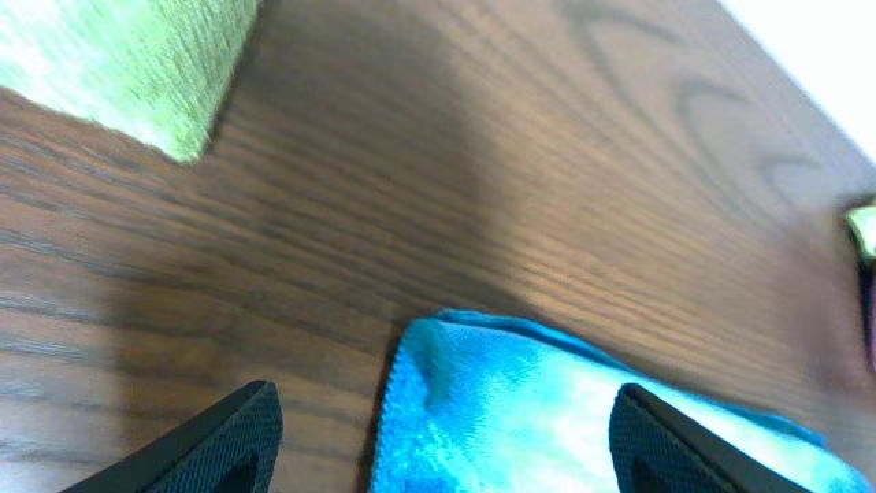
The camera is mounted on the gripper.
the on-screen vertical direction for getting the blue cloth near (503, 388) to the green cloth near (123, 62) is up
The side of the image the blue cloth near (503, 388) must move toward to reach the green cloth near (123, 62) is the left.
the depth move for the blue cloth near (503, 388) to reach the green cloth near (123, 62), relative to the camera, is closer
